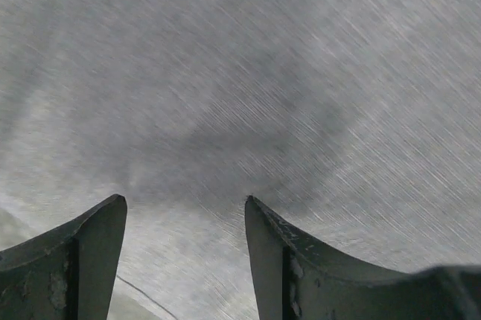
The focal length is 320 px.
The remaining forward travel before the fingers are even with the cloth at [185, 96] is 2.6 centimeters.
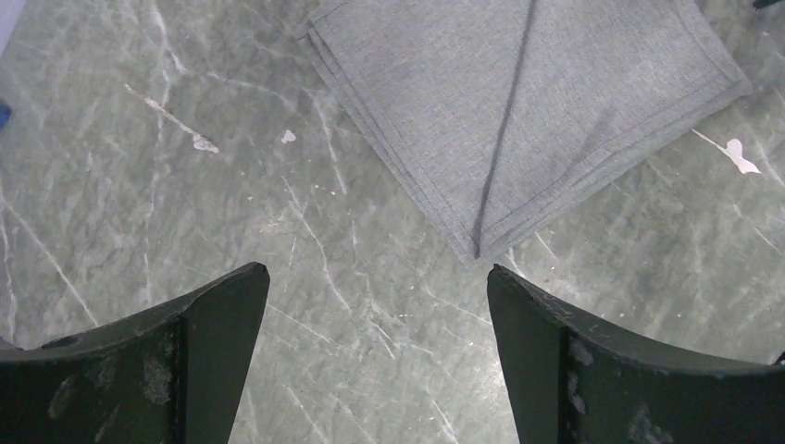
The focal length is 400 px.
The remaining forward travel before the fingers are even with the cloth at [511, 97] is 20.1 centimeters.
